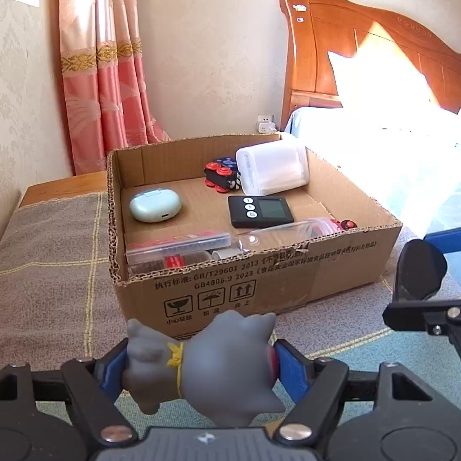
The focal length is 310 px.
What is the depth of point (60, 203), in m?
0.383
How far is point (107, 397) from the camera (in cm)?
7.5
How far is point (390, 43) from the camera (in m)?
1.053
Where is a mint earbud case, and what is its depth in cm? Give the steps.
Position in the image: (154, 206)
Opposite edges: (130, 211), (181, 200)
Apparent span = sqrt((181 - 130)**2 + (211 - 200)**2) = 52 px
Real span ~ 5.9 cm
Depth = focal length * real span / apparent span = 310 * 5.9 / 52 = 35.2 cm
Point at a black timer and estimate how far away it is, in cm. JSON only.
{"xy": [260, 210], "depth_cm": 33.0}
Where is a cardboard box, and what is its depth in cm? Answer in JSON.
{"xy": [271, 279], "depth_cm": 22.5}
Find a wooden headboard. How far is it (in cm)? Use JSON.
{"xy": [351, 32], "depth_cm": 101.5}
